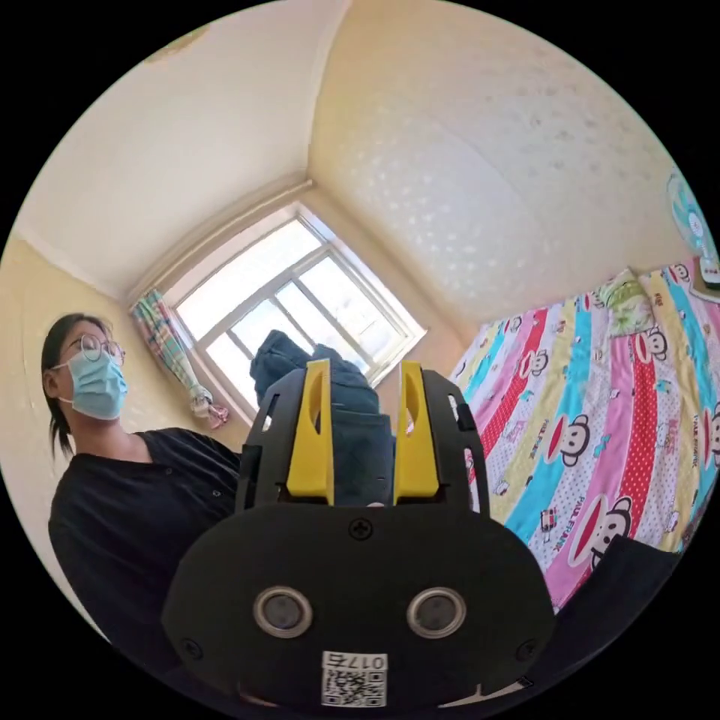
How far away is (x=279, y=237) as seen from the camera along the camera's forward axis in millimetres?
1870

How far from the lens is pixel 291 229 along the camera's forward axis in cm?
191.1

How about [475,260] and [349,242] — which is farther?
[349,242]

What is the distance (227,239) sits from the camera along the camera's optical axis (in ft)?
4.828

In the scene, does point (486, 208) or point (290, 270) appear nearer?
point (486, 208)

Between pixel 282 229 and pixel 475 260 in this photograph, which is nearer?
pixel 475 260

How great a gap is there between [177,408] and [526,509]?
198.1cm

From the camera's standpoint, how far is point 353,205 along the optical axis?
65.51 inches

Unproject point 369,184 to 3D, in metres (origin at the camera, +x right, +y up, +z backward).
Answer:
(0.060, 1.555, -1.373)

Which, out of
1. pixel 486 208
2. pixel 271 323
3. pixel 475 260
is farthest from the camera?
pixel 271 323

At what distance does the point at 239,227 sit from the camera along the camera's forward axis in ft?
4.922

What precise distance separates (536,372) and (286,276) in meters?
2.057

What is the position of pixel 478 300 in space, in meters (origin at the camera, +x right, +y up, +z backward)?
(0.943, 0.556, -1.494)

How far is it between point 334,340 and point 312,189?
5.571 feet

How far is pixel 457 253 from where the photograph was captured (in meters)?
1.341

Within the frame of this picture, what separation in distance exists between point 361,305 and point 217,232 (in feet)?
5.140

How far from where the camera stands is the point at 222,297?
5.497 ft

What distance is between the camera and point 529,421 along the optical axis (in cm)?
63.0

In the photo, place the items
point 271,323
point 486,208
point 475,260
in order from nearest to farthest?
point 486,208, point 475,260, point 271,323

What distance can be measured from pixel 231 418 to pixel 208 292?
1241mm

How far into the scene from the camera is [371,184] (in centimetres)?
136.2

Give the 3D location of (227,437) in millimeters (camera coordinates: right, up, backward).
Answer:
(-1052, -533, -1392)

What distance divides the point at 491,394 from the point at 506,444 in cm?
34.6
